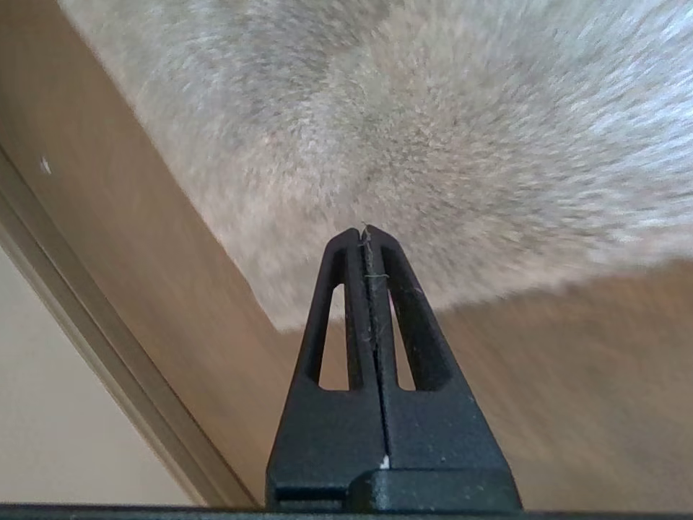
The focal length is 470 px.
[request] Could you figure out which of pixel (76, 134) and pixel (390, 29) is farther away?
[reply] Pixel (76, 134) is the more distant one.
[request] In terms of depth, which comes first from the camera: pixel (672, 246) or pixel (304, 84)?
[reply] I'd say pixel (672, 246).
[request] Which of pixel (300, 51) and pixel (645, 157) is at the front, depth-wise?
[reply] Pixel (645, 157) is in front.
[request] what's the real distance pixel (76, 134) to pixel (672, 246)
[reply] About 494 millimeters apart.
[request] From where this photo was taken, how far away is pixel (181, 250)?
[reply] Approximately 440 millimeters.
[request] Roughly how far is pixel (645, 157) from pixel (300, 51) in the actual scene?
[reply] About 148 millimeters apart.
